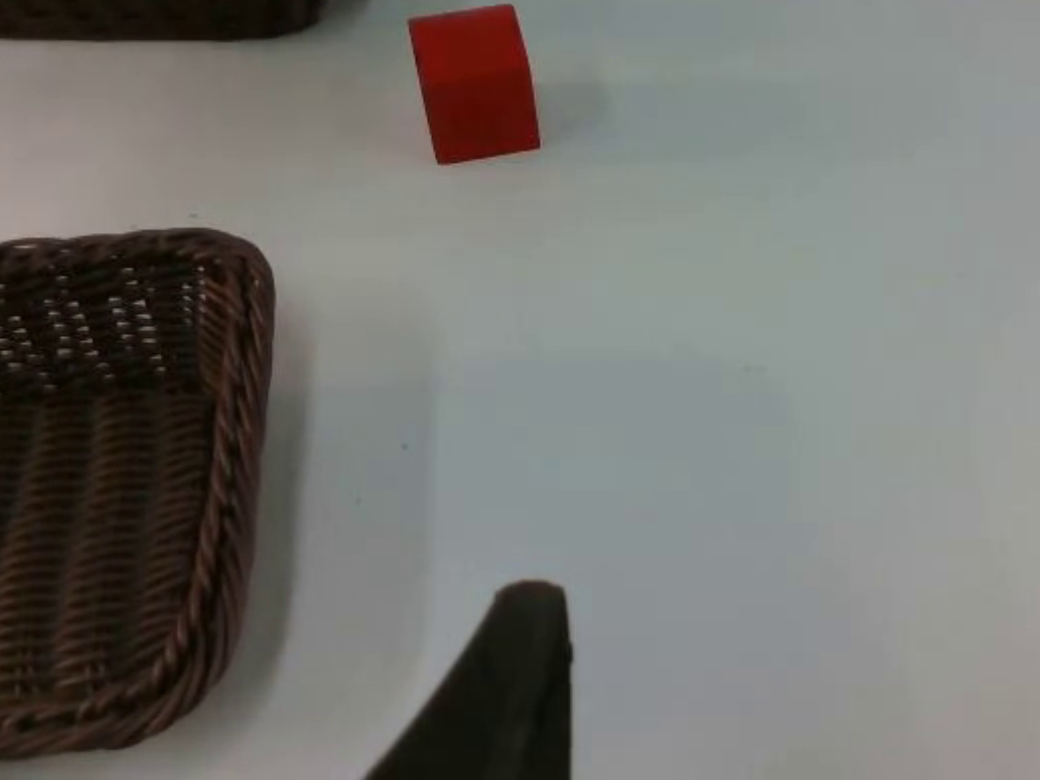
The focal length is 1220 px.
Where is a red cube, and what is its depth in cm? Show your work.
Location: (474, 85)
Edges: (463, 11), (488, 158)
Size in the image = √((488 - 463)² + (158 - 11)²) = 149 px
Real size ≈ 6.6 cm
Depth = focal length × real size / size in the image = 1220 × 6.6 / 149 = 54.0 cm
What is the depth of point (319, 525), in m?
0.45
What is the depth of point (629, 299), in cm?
50.9
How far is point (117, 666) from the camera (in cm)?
40.3
